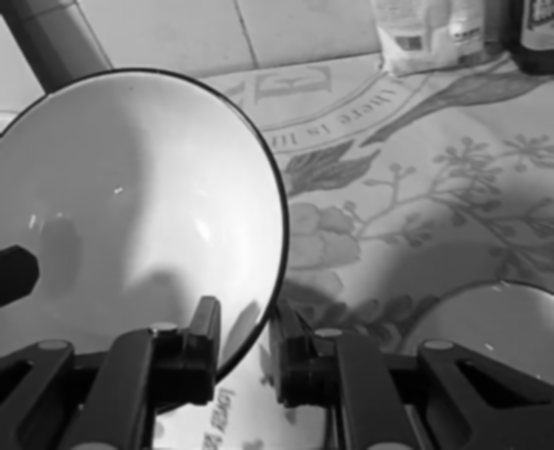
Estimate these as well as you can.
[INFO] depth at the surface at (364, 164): 398 millimeters.
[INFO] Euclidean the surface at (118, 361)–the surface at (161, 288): 99 millimeters.
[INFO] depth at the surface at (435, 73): 432 millimeters.
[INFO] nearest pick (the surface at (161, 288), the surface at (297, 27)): The surface at (161, 288).
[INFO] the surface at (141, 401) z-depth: 71 millimeters.
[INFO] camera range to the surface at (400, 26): 389 millimeters.
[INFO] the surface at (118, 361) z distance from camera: 84 millimeters.
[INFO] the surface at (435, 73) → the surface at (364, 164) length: 122 millimeters.
